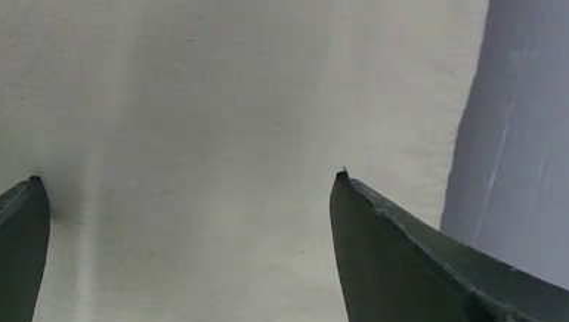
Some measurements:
Q: Which one is more distant from the lens: the surface at (529, 191) or the surface at (210, 313)?
A: the surface at (529, 191)
Q: The surface at (328, 318) or the surface at (500, 297): which one is farther away from the camera?
A: the surface at (328, 318)
Q: What is the direct line distance between the surface at (500, 297) and the surface at (348, 133)?
A: 0.11 metres
Q: Estimate the distance between the camera and the surface at (110, 284).
A: 0.16 metres
Q: How much distance separates the camera from the surface at (348, 133)?
A: 0.19 metres
Q: Please report the distance between the lens and the surface at (362, 129).
A: 0.19 metres
Q: distance from the surface at (210, 313) to the surface at (529, 191)?
A: 0.11 metres
